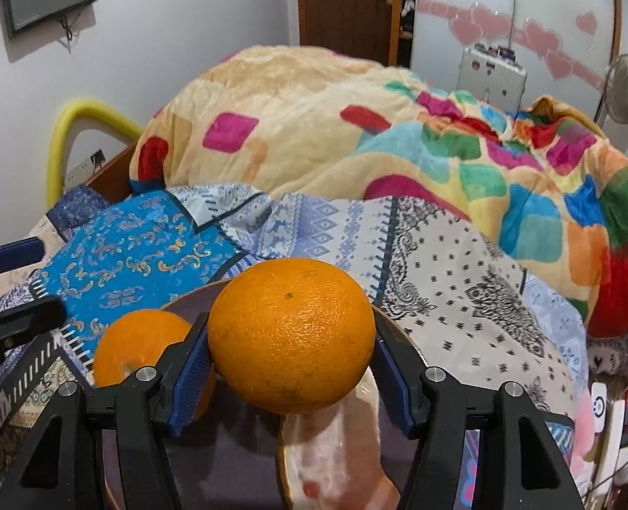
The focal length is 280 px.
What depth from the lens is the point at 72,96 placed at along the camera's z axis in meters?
0.684

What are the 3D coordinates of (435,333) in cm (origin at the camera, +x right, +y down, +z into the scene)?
(8.4, 5.3, 17.7)

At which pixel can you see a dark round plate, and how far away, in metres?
(223, 473), 0.114 metres

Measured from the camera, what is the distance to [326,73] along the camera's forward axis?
59.3 cm

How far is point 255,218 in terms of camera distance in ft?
1.157

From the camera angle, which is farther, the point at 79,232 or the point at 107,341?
the point at 79,232

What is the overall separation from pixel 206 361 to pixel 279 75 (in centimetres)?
60.1

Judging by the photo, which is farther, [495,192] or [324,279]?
[495,192]

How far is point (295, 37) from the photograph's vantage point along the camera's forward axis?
2023mm

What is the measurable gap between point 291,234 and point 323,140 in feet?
0.538

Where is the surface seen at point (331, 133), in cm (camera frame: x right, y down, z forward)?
(3.0, -18.4, 40.4)

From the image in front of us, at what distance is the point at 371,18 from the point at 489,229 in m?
2.296

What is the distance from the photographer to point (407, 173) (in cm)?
31.1

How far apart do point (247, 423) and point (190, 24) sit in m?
1.764

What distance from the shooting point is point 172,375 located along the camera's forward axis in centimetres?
7.1

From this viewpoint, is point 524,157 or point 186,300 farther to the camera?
point 524,157

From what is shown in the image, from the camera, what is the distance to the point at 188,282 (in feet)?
0.666

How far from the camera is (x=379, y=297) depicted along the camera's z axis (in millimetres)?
250
